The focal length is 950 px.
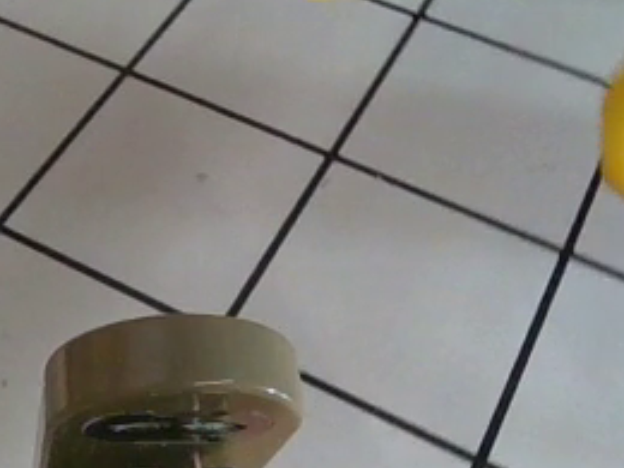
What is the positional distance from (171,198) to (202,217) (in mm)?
16

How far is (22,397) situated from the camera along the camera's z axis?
32.1 centimetres

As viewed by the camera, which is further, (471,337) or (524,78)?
(524,78)

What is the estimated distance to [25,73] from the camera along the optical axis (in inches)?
16.31

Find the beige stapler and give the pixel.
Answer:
[169, 464]

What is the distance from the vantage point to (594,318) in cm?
37.3

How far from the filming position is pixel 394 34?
1.489ft

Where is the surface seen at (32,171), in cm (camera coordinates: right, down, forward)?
(-11.5, -2.6, 38.1)

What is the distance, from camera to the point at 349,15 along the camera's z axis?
45.8cm

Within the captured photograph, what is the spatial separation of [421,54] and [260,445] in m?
0.367

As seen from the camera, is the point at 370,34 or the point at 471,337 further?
the point at 370,34

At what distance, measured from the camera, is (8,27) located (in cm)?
43.0

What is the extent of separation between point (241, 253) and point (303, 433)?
0.078 metres

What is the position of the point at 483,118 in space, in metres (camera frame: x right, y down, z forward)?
(0.072, -0.049, 0.428)

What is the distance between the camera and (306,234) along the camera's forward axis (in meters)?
0.380

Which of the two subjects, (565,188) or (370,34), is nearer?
(565,188)

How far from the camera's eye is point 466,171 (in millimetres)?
409

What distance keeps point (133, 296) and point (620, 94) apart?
0.286 meters
